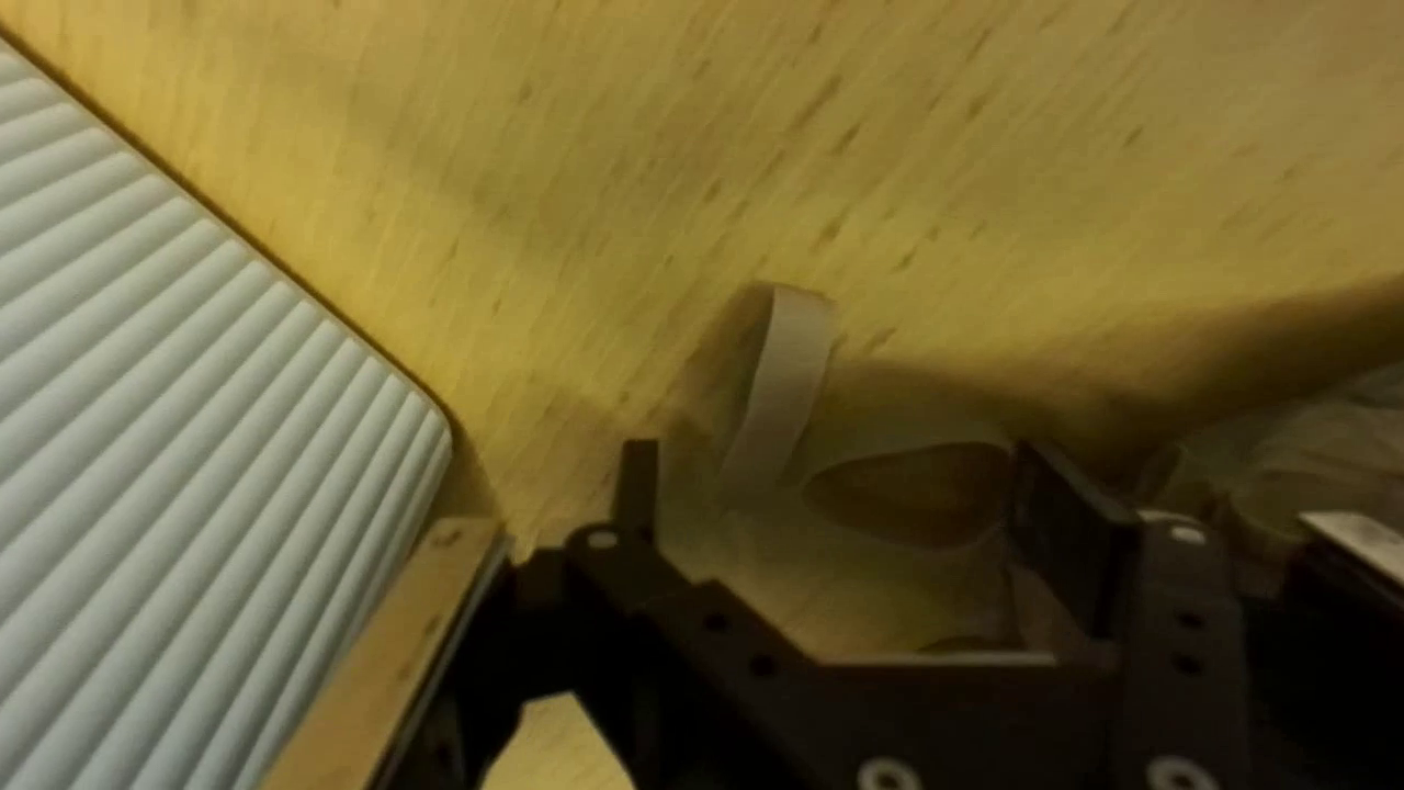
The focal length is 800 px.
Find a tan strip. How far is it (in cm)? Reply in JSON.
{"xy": [781, 384], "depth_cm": 17.7}
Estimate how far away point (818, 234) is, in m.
0.159
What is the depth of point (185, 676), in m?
0.121
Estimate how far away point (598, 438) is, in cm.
19.5
